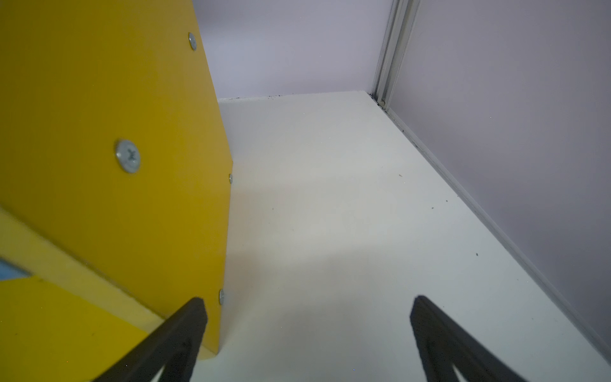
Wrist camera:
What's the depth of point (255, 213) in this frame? 9.2 inches.
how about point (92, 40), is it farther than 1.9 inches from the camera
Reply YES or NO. YES.
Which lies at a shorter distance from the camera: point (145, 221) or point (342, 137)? Point (145, 221).
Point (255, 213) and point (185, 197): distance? 4.5 inches.
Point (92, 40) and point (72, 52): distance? 0.5 inches.
